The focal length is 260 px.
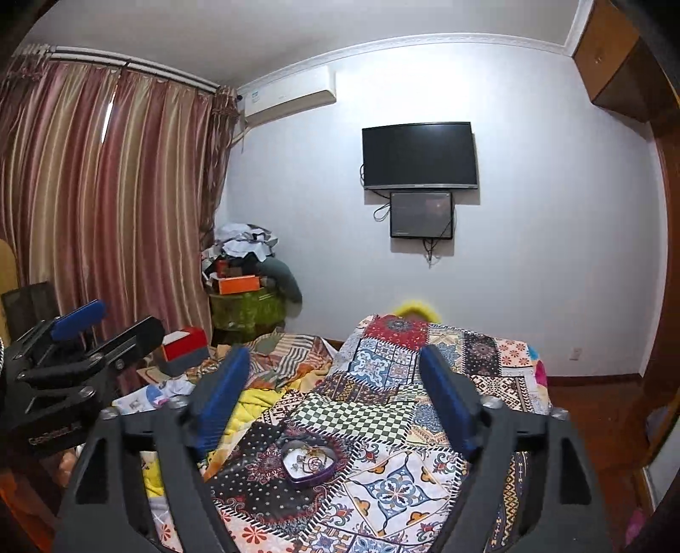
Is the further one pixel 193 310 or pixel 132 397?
pixel 193 310

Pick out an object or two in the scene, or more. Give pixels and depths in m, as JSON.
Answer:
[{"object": "jewelry", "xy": [309, 460], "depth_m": 0.387}]

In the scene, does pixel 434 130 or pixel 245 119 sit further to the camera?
pixel 245 119

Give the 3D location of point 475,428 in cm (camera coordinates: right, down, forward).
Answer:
(4.8, 4.9, 6.8)

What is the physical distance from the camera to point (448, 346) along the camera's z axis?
884 mm

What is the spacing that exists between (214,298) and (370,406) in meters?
1.60

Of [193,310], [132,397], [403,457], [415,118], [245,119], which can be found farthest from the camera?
[245,119]

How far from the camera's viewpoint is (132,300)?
141.7cm

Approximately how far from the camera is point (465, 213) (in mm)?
1436

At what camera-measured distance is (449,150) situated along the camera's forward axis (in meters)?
1.35

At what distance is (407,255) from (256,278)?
1.02m

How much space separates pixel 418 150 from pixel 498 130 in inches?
23.03

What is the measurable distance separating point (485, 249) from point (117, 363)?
171.0 cm

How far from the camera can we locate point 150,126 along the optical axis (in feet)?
4.60

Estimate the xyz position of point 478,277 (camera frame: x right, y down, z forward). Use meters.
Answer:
(0.922, -0.029, 1.462)

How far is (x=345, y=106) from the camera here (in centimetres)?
164.8

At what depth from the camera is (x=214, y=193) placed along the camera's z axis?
6.890ft

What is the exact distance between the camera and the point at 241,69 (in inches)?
65.72
